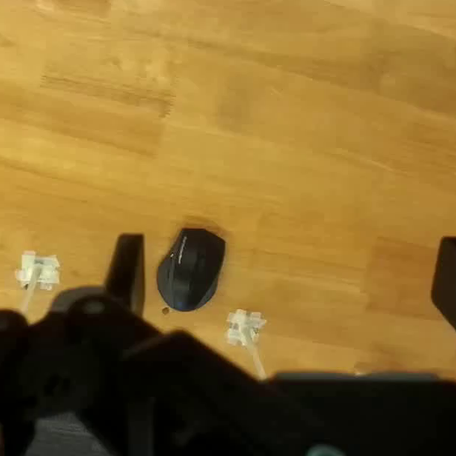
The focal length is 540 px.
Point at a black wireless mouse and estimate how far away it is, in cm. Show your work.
Location: (186, 279)
Endpoints: (180, 310), (198, 229)
Size in the image = sqrt((198 - 180)^2 + (310 - 229)^2) = 83 px
Real size ≈ 9.9 cm
Distance = focal length * real size / size in the image = 540 * 9.9 / 83 = 64.4 cm
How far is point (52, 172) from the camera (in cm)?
57.8
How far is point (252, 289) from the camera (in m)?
0.65
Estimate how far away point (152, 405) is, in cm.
9.3
